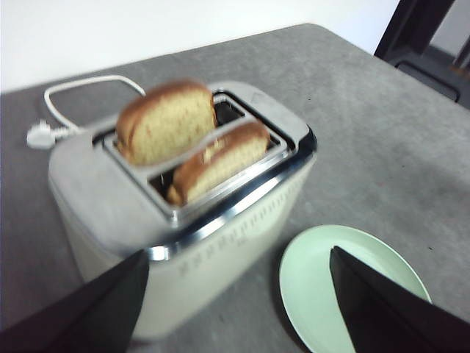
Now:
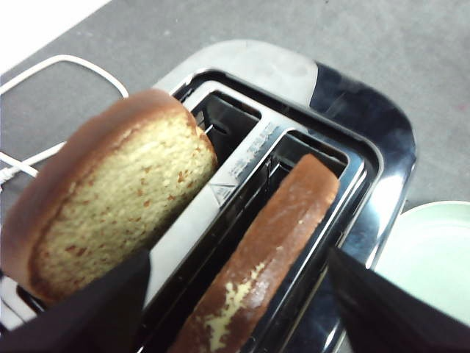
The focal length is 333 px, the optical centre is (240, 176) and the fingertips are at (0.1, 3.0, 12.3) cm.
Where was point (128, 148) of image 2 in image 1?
[185, 96]
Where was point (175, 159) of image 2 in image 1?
[199, 116]
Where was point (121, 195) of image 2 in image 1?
[173, 116]
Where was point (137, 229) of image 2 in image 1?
[170, 143]
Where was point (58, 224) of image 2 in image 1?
[150, 110]
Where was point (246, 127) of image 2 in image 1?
[235, 119]
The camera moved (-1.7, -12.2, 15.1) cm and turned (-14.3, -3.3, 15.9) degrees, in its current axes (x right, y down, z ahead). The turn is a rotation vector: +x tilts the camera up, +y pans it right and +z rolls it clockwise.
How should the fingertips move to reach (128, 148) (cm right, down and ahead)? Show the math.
In image 1: (185, 96)
Lens distortion: small
Without the rotation = (185, 96) rotated by (14.3, 3.3, -15.9) degrees = (167, 21)
Disparity in y = 21 - 148 = -127 px
Pixels from centre = 21 - 176 = -155 px
Depth = (focal length * move down - pixels from centre * move ahead) / disparity = (333 * (-12.2) - (-155) * 15.1) / (-127) = (-4062.6 - (-2340.5)) / (-127) = -1722.1 / (-127) = 13.6 cm
Right of the camera = (x - centre x) * depth / focal length = (128 - 240) * 13.6 / 333 = -4.6 cm
Down from the camera = (y - centre y) * depth / focal length = (148 - 176) * 13.6 / 333 = -1.1 cm
From the fingertips = (right, down, depth) - fingertips = (-4.6, -1.1, 13.6) - (0.1, 3.0, 12.3) = (-4.7, -4.1, 1.3) cm
Is that point where the fingertips would close? no
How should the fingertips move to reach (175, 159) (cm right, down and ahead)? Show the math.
In image 1: (199, 116)
Lens distortion: small
Without the rotation = (199, 116) rotated by (14.3, 3.3, -15.9) degrees = (188, 38)
Disparity in y = 38 - 159 = -121 px
Pixels from centre = 38 - 176 = -138 px
Depth = (focal length * move down - pixels from centre * move ahead) / disparity = (333 * (-12.2) - (-138) * 15.1) / (-121) = (-4062.6 - (-2083.8)) / (-121) = -1978.8 / (-121) = 16.4 cm
Right of the camera = (x - centre x) * depth / focal length = (175 - 240) * 16.4 / 333 = -3.2 cm
Down from the camera = (y - centre y) * depth / focal length = (159 - 176) * 16.4 / 333 = -0.8 cm
From the fingertips = (right, down, depth) - fingertips = (-3.2, -0.8, 16.4) - (0.1, 3.0, 12.3) = (-3.3, -3.8, 4.1) cm
Is that point where the fingertips would close? no
